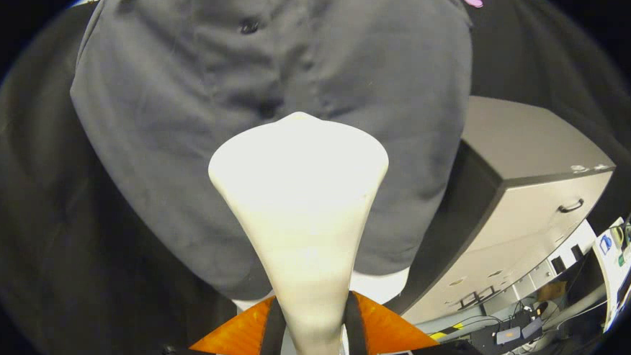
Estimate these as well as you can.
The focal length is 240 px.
Prompt: Please identify which of the steamer at (300, 223) and the shirt at (279, 78) is nearest the camera.
A) the shirt B) the steamer
Response: B

Prompt: Range to pixel (202, 89)?
A) 0.18 metres B) 0.77 metres C) 0.37 metres
Response: A

Prompt: Straight-line distance, pixel (394, 225) to the steamer at (300, 223)?
A) 0.83 metres B) 0.22 metres C) 0.43 metres D) 0.11 metres
Response: B

